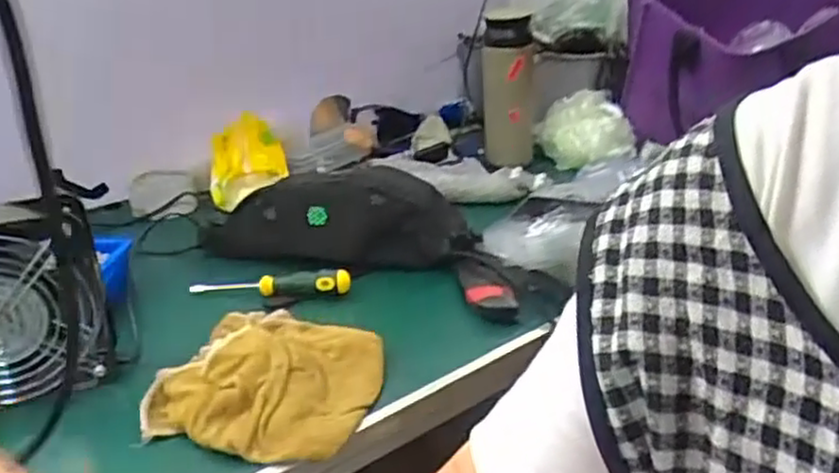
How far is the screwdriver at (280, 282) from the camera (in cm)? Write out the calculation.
Edges: (191, 286), (352, 282)
True span parallel to the image plane ≈ 15.6 cm
Span in pixels = √((352 - 191)² + (286 - 282)²) = 161 px
Focal length ≈ 730 px
Distance from the camera = focal length × true span / span in pixels = 730 × 15.6 / 161 = 70.7 cm
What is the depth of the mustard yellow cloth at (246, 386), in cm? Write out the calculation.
Edges: (148, 388), (382, 388)
True span parallel to the image plane ≈ 18.1 cm
Span in pixels = 382 - 148 = 234 px
Distance from the camera = focal length × true span / span in pixels = 730 × 18.1 / 234 = 56.5 cm
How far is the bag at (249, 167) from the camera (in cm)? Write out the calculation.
Edges: (209, 189), (282, 142)
True span parallel to the image plane ≈ 11.0 cm
Span in pixels = √((282 - 209)² + (189 - 142)²) = 87 px
Distance from the camera = focal length × true span / span in pixels = 730 × 11.0 / 87 = 92.3 cm
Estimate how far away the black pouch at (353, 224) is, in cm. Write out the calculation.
Edges: (199, 236), (475, 236)
True span parallel to the image plane ≈ 28.6 cm
Span in pixels = 475 - 199 = 276 px
Distance from the camera = focal length × true span / span in pixels = 730 × 28.6 / 276 = 75.6 cm
